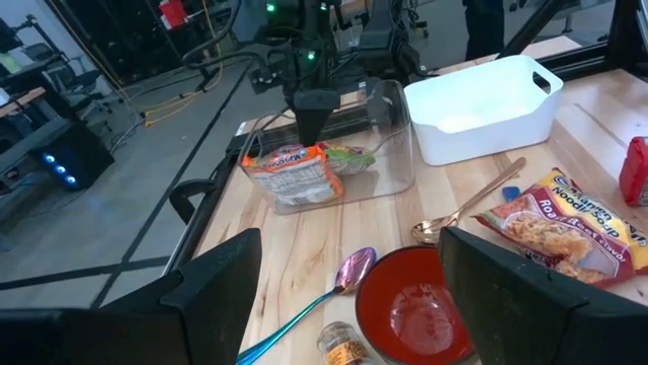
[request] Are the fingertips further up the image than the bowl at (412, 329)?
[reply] Yes.
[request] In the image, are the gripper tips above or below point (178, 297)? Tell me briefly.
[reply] The gripper tips appear above point (178, 297) in the image.
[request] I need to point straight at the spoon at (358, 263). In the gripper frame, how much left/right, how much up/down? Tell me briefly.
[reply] Go 27 mm to the right and 161 mm down.
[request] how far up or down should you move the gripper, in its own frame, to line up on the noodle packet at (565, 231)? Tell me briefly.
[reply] Move 86 mm down.
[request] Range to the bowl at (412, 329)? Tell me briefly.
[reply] 295 mm.
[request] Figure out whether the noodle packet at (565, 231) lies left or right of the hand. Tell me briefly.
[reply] Right, that's it.
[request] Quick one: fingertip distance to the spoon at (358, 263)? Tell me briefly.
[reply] About 285 mm straight-line.
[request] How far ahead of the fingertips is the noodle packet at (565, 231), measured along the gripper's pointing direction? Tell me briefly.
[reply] It's 171 mm.
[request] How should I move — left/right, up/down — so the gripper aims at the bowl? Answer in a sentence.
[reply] The offset is 67 mm to the right and 167 mm down.
